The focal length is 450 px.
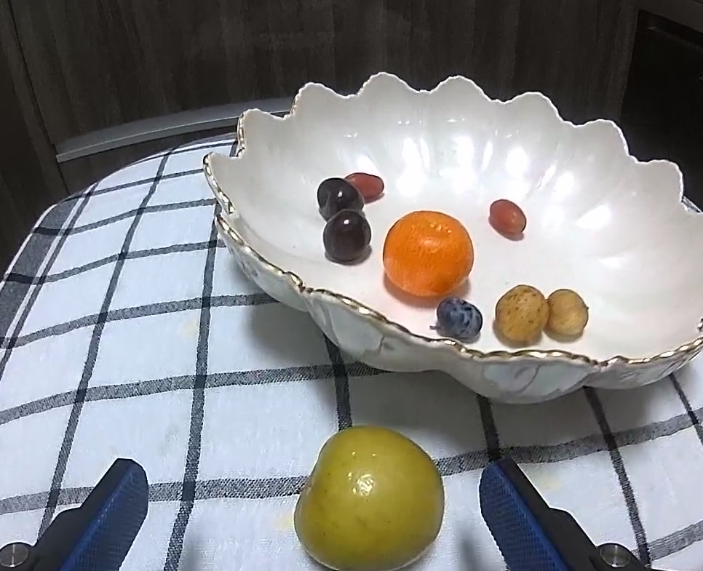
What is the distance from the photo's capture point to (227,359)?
0.654ft

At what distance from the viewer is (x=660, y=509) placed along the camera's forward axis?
13.8 centimetres

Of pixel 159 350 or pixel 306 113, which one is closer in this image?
pixel 159 350

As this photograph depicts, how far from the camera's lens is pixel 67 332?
8.22 inches

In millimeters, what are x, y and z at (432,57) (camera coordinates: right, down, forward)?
(132, -361, 631)

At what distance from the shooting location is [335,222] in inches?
9.26

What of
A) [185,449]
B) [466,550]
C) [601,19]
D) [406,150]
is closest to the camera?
[466,550]

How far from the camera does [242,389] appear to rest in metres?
0.187

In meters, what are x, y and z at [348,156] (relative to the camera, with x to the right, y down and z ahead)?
(-0.001, -0.091, 0.306)

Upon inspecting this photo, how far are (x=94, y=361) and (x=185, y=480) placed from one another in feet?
0.282

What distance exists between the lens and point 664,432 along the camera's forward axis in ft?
0.547

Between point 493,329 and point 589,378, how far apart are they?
0.081 meters

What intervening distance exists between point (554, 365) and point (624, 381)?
51 mm

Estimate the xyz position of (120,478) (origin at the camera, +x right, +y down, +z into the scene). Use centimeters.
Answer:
(-5.3, 4.4, 8.6)

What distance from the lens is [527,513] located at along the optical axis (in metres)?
0.082

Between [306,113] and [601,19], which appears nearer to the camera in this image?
[306,113]

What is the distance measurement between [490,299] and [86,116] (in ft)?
2.167

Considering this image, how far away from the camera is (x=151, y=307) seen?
0.224 metres

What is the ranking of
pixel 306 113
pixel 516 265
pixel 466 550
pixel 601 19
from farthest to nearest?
1. pixel 601 19
2. pixel 306 113
3. pixel 516 265
4. pixel 466 550

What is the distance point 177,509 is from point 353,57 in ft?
2.113

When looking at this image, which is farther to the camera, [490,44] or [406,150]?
[490,44]

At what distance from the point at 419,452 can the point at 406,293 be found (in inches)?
4.32

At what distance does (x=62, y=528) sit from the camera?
6.6 centimetres
